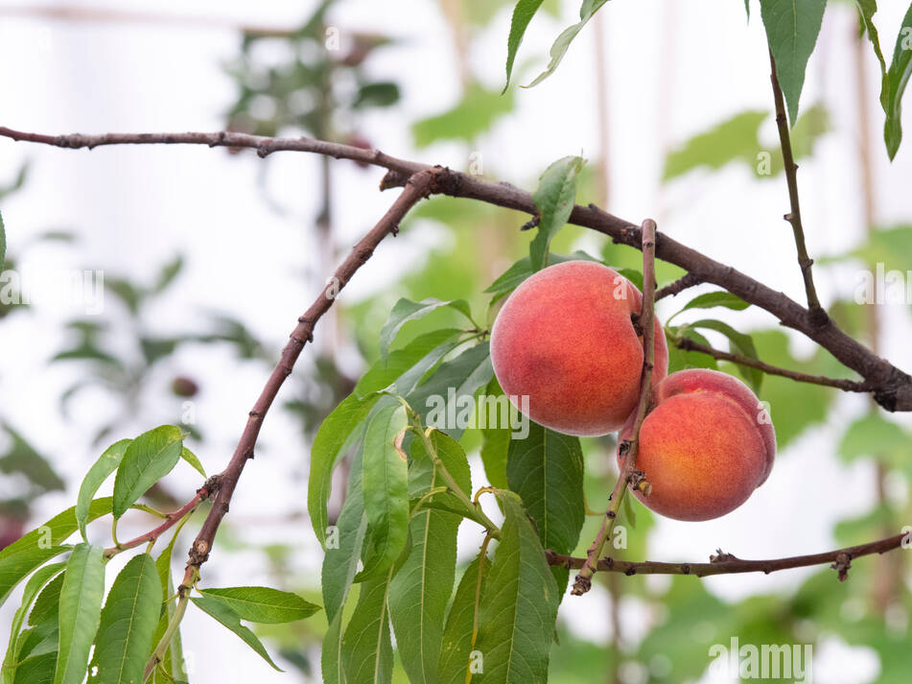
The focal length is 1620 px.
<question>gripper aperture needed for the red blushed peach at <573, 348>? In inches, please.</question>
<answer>2.7 in.</answer>
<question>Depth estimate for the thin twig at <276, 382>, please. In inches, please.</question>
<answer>22.0 in.</answer>
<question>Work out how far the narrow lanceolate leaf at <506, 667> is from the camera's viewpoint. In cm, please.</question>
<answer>59.7 cm.</answer>
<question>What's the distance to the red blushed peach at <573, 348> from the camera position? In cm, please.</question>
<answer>62.2 cm.</answer>
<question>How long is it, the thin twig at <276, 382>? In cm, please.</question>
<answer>20.4 cm.</answer>
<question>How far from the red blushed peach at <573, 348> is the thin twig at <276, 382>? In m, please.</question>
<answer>0.125 m.</answer>
